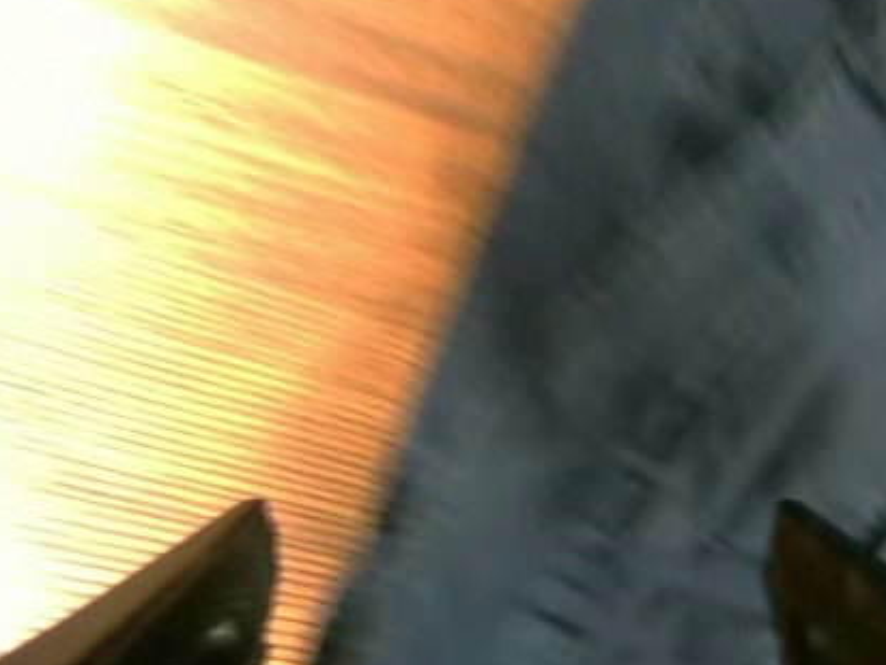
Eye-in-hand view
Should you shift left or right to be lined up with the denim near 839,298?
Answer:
right
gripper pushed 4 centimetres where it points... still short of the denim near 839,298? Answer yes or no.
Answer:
yes
